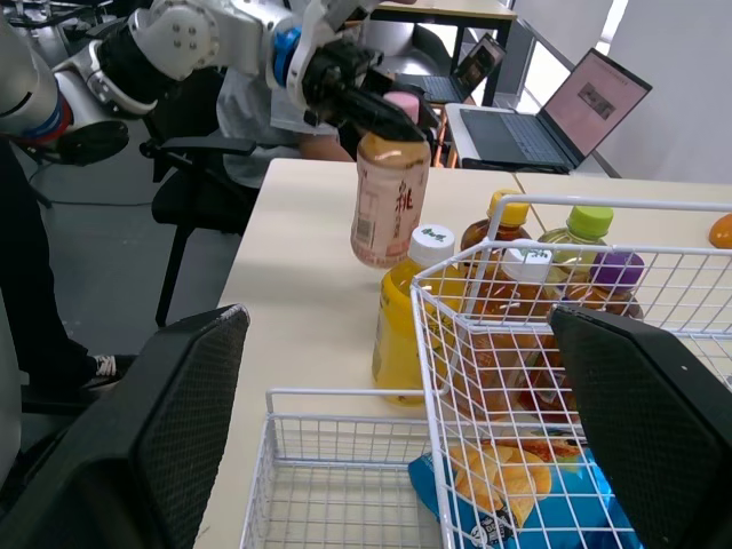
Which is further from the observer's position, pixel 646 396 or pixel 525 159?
pixel 525 159

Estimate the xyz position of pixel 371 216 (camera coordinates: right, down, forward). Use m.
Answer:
(0.002, -0.047, 0.356)

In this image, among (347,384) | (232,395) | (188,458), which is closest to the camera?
(188,458)

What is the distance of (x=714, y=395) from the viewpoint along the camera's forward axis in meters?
0.063

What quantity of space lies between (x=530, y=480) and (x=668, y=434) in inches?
7.11

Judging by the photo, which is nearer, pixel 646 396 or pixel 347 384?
pixel 646 396

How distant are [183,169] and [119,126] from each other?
0.681 metres

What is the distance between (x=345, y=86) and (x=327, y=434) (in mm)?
262

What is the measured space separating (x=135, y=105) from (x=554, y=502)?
422 mm

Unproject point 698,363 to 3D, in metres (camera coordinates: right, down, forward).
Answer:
(0.051, 0.013, 0.069)

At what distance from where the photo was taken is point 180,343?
7.2 cm

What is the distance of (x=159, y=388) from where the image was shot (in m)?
0.063

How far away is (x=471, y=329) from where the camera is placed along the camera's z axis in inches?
9.30

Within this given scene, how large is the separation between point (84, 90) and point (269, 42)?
163 mm

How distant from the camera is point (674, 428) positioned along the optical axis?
0.064 meters

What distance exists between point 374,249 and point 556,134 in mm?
948

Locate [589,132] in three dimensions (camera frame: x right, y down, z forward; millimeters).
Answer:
(506, -330, 1018)

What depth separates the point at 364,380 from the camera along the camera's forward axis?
38.4cm

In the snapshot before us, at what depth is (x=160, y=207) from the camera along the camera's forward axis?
1096 mm

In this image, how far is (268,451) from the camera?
295 millimetres

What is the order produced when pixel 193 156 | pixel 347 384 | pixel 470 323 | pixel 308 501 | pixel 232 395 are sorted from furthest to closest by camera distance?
pixel 193 156 > pixel 347 384 > pixel 308 501 > pixel 470 323 > pixel 232 395

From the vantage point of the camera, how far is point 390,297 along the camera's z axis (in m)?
0.310
